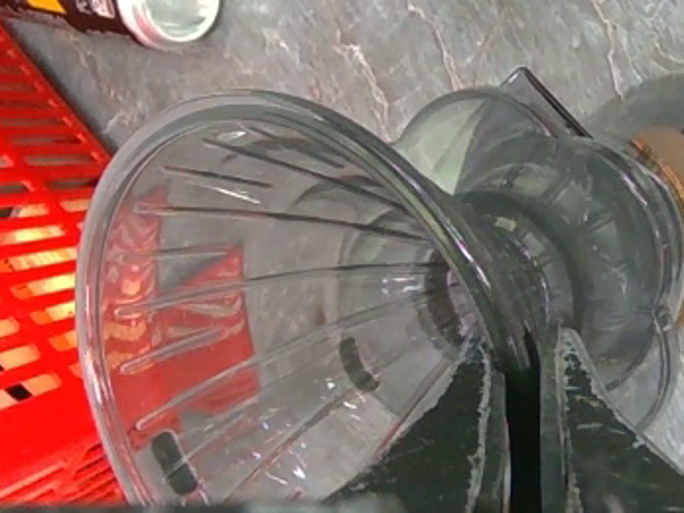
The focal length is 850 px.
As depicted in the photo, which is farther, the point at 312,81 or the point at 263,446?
the point at 312,81

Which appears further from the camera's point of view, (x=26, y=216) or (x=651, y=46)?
(x=26, y=216)

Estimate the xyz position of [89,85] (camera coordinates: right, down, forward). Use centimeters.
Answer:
(-13.7, -9.6, 51.8)

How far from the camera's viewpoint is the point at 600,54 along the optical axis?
31.4cm

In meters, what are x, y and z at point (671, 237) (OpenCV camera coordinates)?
(0.080, -0.004, 0.197)

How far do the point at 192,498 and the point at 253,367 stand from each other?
0.094 feet

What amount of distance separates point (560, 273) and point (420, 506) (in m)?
0.13

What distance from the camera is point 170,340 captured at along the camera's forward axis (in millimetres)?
190

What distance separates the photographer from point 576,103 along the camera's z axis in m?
0.32

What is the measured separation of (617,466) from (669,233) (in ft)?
0.43

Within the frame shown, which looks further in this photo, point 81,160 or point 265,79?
point 81,160

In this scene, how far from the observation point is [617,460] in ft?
0.27

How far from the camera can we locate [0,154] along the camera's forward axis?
453 mm

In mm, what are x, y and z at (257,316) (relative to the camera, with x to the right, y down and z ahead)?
(-17, 13, 193)

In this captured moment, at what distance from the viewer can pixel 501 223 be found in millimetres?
195

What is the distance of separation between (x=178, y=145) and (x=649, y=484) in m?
0.12

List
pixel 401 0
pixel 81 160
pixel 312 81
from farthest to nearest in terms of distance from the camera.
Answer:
pixel 81 160 → pixel 312 81 → pixel 401 0

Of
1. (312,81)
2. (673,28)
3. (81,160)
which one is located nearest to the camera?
(673,28)

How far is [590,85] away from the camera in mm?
319

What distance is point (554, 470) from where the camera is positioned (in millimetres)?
83

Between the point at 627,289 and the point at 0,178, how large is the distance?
335mm

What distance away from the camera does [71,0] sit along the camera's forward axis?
422 millimetres
